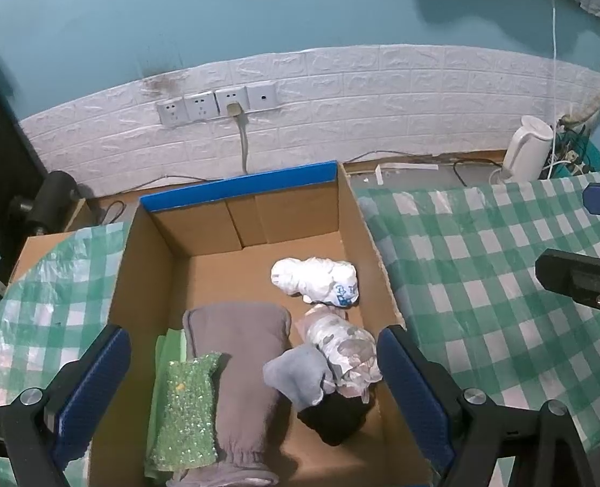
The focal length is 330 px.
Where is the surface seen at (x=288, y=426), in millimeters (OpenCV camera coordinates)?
(-6, 170, 275)

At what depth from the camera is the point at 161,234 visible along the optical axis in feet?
1.236

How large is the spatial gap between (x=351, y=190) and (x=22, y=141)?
1.090 metres

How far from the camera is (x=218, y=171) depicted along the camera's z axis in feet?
3.299

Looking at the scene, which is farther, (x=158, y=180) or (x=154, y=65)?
(x=158, y=180)

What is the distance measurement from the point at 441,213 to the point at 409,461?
31.9 cm

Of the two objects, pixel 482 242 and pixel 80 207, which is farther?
pixel 80 207

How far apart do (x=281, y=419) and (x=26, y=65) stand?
1.052 m

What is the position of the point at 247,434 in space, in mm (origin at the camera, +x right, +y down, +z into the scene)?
(-36, 148, 223)

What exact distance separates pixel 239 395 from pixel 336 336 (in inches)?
3.68

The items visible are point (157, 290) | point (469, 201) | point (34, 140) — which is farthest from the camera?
point (34, 140)

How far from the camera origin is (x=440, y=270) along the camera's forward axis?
0.369 meters

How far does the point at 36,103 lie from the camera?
68.9 centimetres

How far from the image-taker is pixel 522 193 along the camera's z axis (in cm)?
43.5

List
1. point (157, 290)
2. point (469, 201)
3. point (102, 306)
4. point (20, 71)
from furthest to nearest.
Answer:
point (20, 71) > point (469, 201) > point (102, 306) > point (157, 290)

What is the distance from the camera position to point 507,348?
1.012ft

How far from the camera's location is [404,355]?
0.094 meters

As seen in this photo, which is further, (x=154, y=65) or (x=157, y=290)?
(x=154, y=65)

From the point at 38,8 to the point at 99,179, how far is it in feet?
2.041

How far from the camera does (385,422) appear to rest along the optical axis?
25.5cm

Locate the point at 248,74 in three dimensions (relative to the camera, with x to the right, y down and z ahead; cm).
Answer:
(-12.3, -43.7, 76.7)

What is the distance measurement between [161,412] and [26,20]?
38.41 inches

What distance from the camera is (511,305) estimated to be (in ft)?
1.128
